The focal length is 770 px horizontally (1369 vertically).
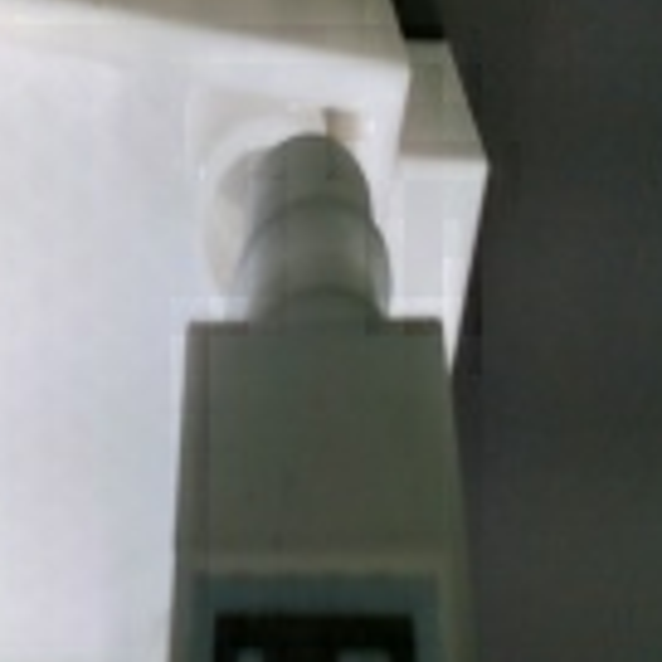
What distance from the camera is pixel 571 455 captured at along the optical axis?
0.820 feet

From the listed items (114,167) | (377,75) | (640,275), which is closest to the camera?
(377,75)

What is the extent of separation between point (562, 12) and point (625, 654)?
0.159 metres

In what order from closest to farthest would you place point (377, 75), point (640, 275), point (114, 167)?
point (377, 75) < point (114, 167) < point (640, 275)

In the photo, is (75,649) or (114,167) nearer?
(114,167)

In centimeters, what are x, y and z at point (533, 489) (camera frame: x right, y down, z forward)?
(6.4, 2.9, 25.3)

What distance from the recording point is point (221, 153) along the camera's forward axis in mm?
168

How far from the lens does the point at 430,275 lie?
175mm

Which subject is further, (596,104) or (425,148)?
(596,104)

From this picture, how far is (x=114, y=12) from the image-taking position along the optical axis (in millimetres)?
142

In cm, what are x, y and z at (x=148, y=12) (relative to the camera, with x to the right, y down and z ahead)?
(-3.4, -3.4, 14.5)

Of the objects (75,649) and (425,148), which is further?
(75,649)

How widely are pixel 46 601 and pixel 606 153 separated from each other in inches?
6.95

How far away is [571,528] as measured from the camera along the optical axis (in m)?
0.263

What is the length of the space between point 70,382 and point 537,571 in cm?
16.0

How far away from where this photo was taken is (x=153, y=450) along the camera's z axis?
0.216m

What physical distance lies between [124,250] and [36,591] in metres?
0.078

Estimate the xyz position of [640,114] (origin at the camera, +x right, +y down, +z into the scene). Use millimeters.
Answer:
(78, -31, 207)

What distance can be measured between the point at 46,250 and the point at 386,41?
89 mm

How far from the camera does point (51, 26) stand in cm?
14.0

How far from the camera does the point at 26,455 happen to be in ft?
0.684

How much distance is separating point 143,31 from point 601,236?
0.435 feet

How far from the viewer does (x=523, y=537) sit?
261 mm
